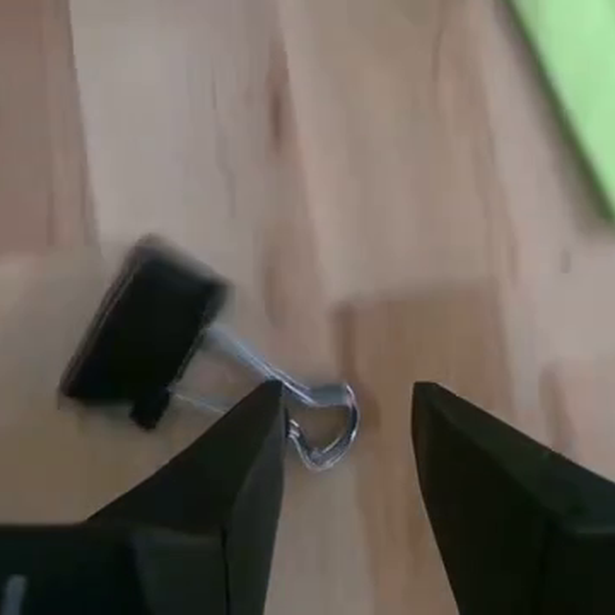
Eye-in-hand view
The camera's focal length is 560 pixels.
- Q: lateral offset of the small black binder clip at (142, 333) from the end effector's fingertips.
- left: 37 mm
